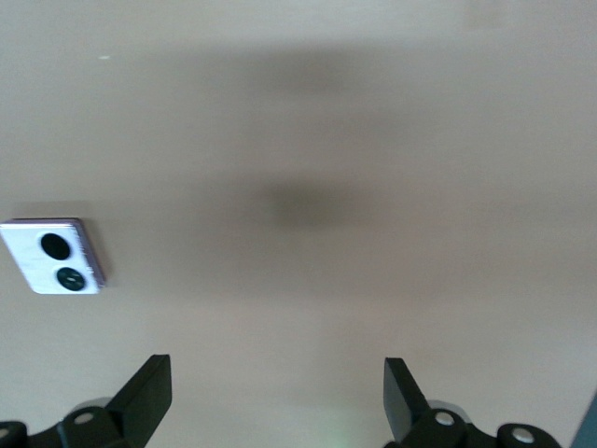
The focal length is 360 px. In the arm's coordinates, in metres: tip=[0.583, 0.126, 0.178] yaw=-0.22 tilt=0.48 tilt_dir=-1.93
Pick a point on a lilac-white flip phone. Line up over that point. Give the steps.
Lilac-white flip phone: at (55, 257)
Going straight down, the gripper lands at: (303, 187)
Error right in the picture ≈ -0.251 m
Error up in the picture ≈ -0.073 m
Picture right, in the arm's axes = (cos(yaw), sin(yaw)) = (cos(-0.22), sin(-0.22)) = (0.976, -0.218)
Picture up, in the arm's axes = (-sin(yaw), cos(yaw)) = (0.218, 0.976)
Move = error right × picture right + error up × picture up = -0.251 × (0.976, -0.218) + (-0.073) × (0.218, 0.976) = (-0.261, -0.017) m
Target = tip + move = (0.583, 0.126) + (-0.261, -0.017) = (0.322, 0.109) m
Length of the move = √((-0.261)² + (-0.017)²) = 0.262 m
Lined up before moving (within 0.02 m)? 0.262 ≥ 0.02, so no
